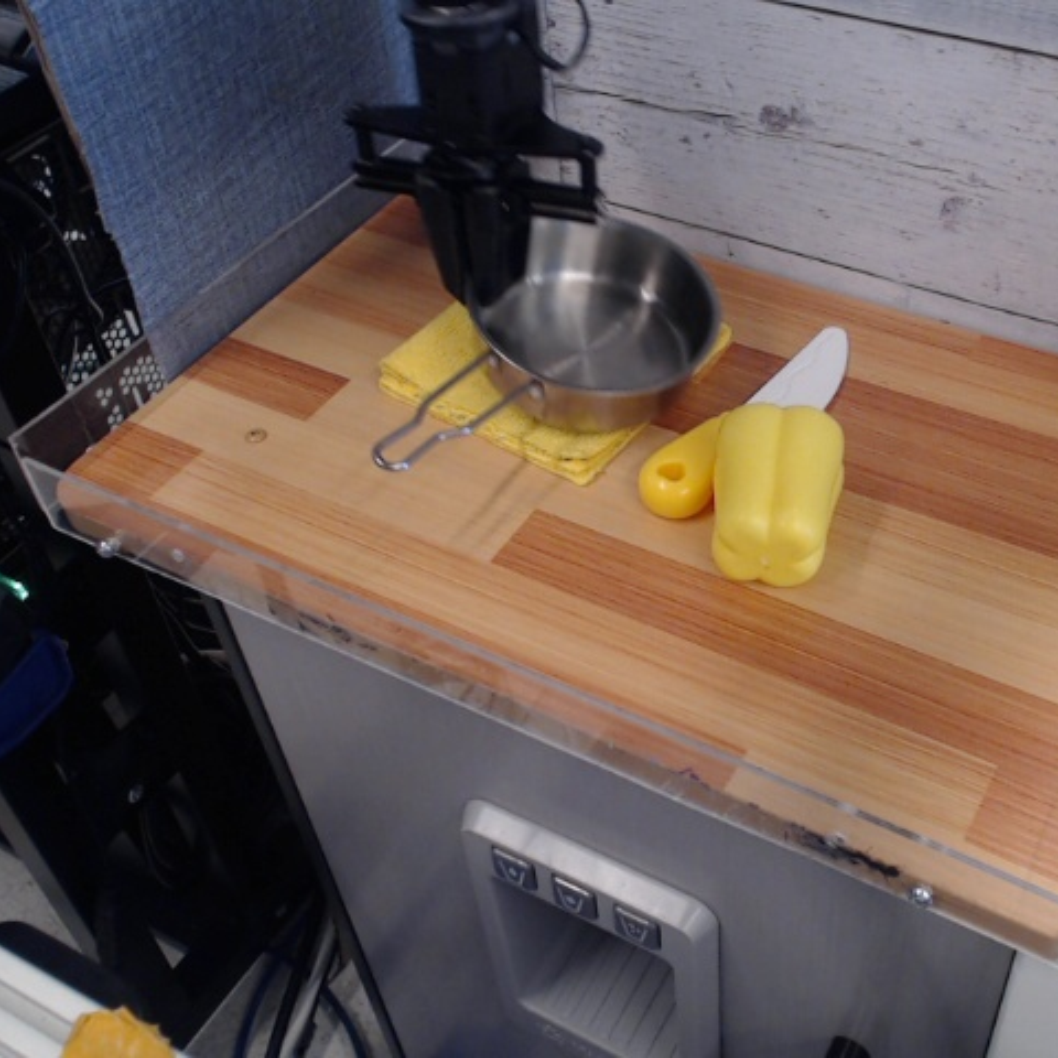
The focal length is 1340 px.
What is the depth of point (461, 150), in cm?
47.4
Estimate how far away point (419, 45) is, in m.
0.457
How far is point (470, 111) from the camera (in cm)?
46.6
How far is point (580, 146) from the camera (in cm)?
47.1
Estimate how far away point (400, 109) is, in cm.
49.9
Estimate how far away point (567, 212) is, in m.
0.485
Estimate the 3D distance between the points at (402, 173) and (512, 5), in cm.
8.0
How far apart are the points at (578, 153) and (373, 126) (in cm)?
8.0
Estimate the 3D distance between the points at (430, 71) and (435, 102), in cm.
1.1
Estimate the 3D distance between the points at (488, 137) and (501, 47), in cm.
3.1
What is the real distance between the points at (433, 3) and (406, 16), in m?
0.010
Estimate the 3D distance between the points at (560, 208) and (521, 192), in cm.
1.6
